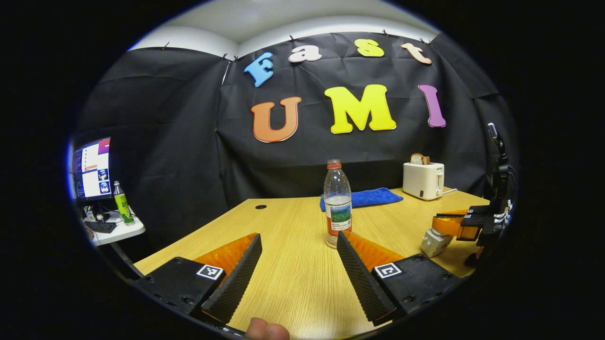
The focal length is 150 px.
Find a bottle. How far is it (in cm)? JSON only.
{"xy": [337, 188], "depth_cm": 28.9}
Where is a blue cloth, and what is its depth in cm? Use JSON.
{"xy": [379, 196], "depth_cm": 54.1}
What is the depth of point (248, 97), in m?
0.753
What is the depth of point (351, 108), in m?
0.642
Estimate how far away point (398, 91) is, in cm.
57.8
